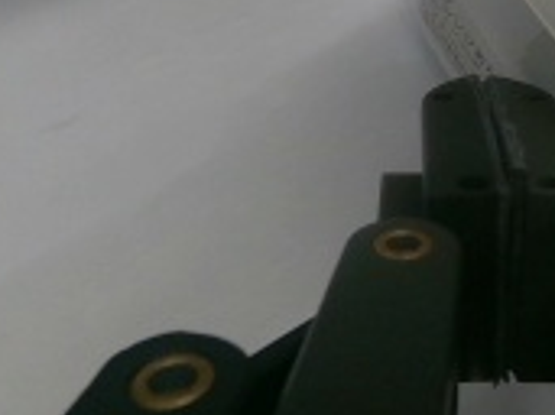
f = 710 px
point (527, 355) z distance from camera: 8.3 cm
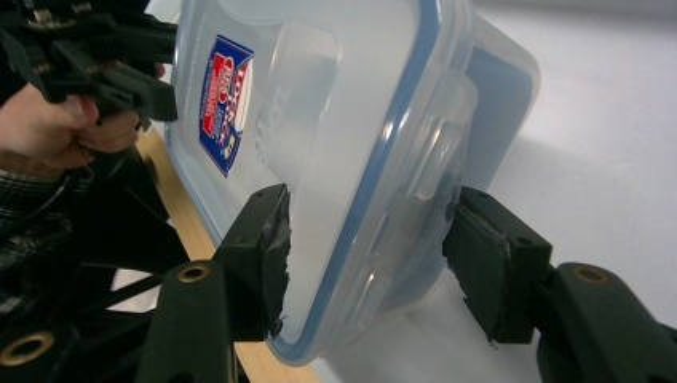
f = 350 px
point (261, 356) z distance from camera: 19.6 cm
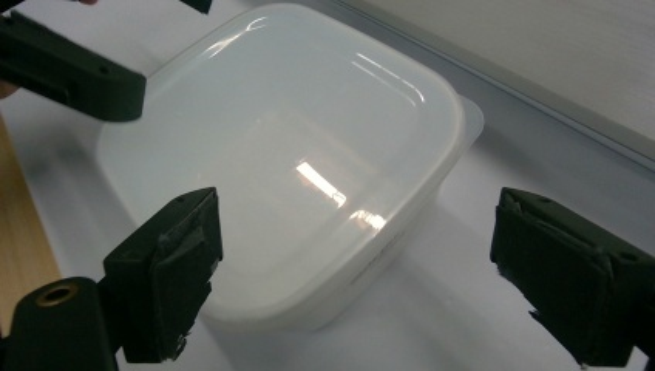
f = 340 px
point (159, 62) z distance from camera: 26.1 cm
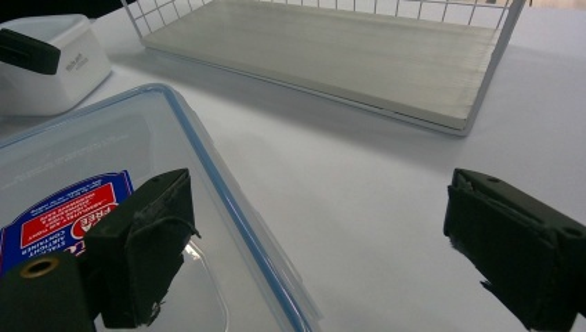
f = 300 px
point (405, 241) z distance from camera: 17.2 cm
